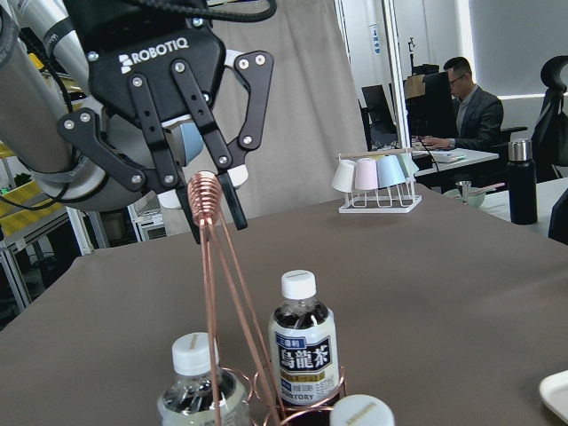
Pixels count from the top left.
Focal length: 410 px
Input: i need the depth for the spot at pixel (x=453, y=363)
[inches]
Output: Around 21.0 inches.
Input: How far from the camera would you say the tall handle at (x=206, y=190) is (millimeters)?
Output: Looks like 238 millimeters.
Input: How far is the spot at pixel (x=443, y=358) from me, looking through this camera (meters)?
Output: Roughly 0.545 meters from the viewpoint.
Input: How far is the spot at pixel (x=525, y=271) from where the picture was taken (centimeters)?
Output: 72.5 centimeters or so.
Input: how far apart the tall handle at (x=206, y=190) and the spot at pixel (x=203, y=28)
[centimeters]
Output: Somewhere around 9.4 centimeters.
